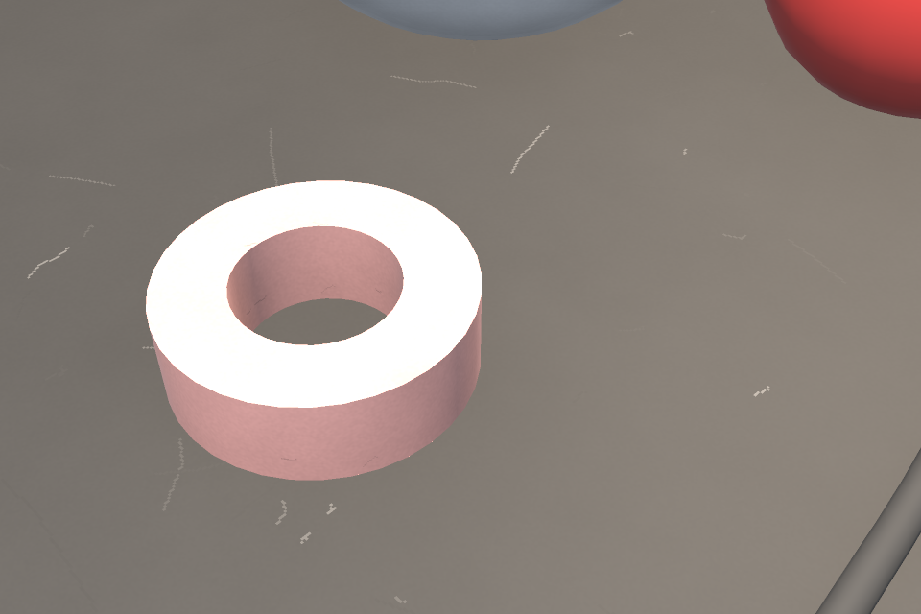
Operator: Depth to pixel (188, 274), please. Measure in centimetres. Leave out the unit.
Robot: 21.1
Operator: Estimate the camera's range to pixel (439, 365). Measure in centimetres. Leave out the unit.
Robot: 19.6
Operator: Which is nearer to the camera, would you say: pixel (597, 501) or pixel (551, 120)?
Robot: pixel (597, 501)
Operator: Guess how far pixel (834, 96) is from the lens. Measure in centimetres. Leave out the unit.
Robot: 28.7
